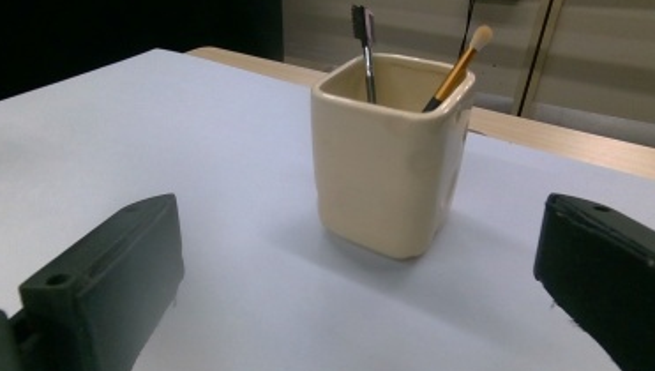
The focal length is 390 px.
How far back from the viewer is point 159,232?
3.11 inches

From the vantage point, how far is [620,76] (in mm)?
1214

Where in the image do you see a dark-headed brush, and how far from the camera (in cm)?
[359,25], 25.9 cm

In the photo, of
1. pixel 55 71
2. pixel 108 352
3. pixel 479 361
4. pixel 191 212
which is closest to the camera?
pixel 108 352

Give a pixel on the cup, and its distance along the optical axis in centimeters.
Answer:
(387, 159), 21.2 centimeters

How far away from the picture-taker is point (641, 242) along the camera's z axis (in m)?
0.068

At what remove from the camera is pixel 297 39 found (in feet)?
5.922

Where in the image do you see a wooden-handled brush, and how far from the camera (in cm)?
(451, 80), 23.5 cm

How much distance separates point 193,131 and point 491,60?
1293mm

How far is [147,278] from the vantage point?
0.242ft

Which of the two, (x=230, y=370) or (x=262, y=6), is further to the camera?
(x=262, y=6)

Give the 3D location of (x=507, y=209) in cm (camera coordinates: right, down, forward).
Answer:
(14.1, 1.9, 30.1)

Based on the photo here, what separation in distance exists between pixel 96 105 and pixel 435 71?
1.424 ft

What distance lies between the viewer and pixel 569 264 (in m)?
0.082

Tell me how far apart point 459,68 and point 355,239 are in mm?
129

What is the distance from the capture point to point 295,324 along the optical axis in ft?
0.743

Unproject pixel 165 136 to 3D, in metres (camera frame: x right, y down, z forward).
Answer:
(-0.176, -0.053, 0.412)

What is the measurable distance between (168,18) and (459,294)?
1.203 meters

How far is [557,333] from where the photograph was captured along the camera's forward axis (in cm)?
21.6

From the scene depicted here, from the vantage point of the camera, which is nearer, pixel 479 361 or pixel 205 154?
pixel 479 361
